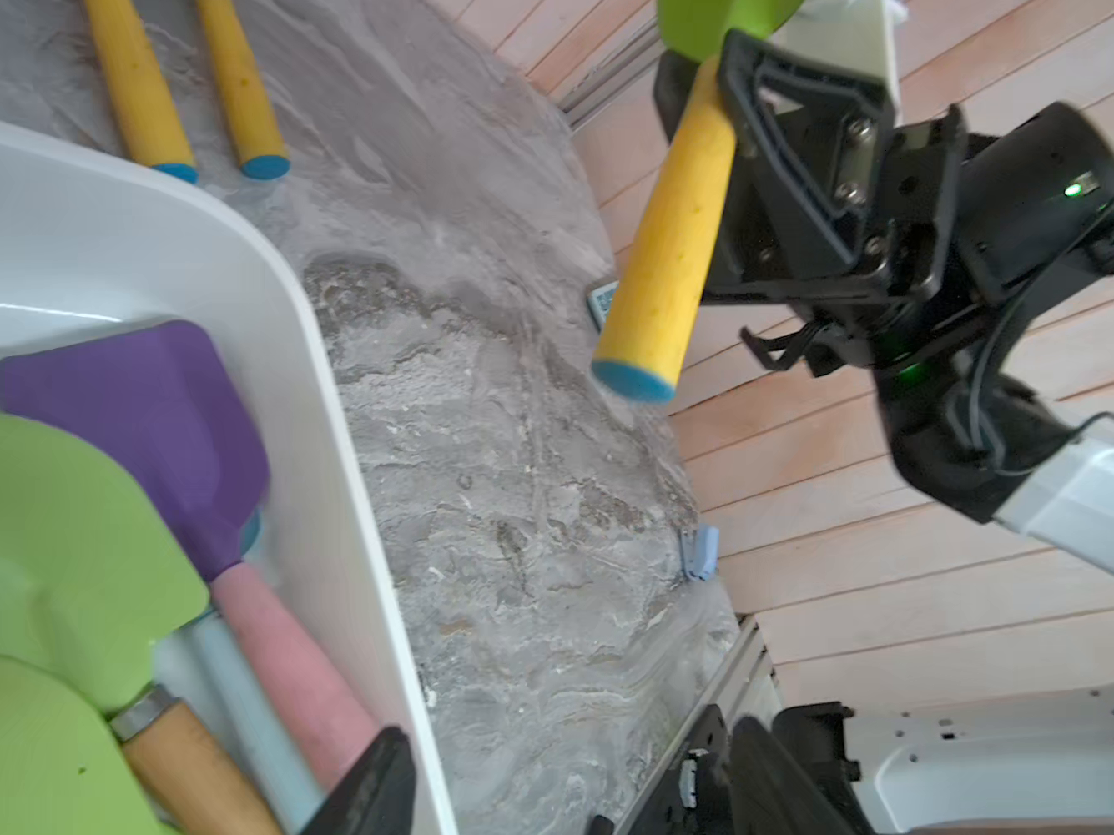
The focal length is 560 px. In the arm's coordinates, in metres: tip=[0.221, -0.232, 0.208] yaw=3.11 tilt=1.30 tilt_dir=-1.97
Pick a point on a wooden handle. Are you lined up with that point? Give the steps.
Wooden handle: pixel (182, 765)
Where the gripper would land, going straight down: (141, 809)
Gap right in the image ~ 0.005 m
Gap up in the image ~ 0.012 m
Image right, in the arm's axes = (cos(yaw), sin(yaw)) = (cos(3.11), sin(3.11)) = (-1.000, 0.032)
Image up, in the arm's axes = (-sin(yaw), cos(yaw)) = (-0.032, -1.000)
Move = gap right * image right + gap up * image up = 0.005 * (-1.000, 0.032) + 0.012 * (-0.032, -1.000) = (-0.005, -0.012) m
Goal = tip + move = (0.221, -0.232) + (-0.005, -0.012) = (0.216, -0.244) m
Distance to move = sqrt((-0.005)**2 + (-0.012)**2) = 0.013 m
Lined up (within 0.02 m)? 0.013 < 0.02, so yes
